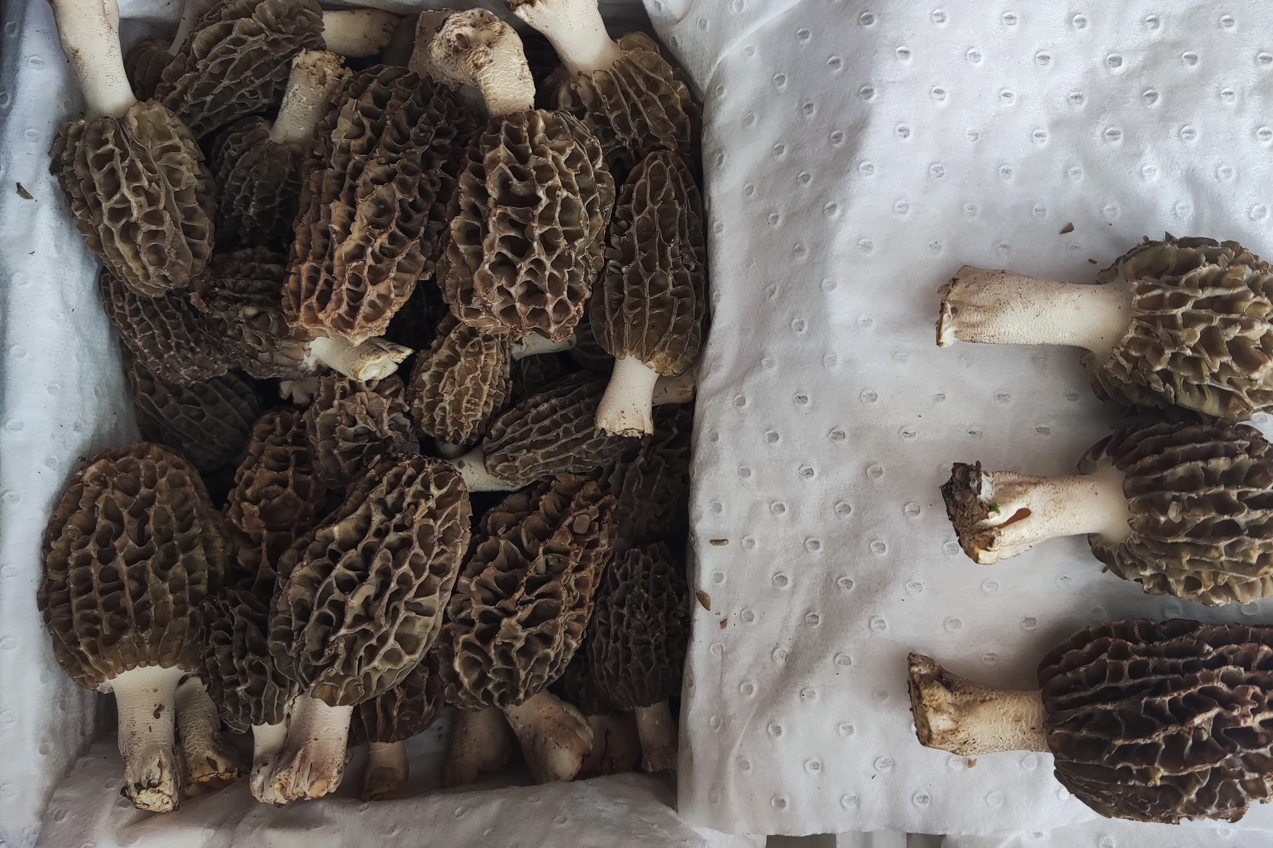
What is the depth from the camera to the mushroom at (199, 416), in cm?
34.7
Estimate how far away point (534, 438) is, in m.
0.343
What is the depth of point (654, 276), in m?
0.298
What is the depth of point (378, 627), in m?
0.297
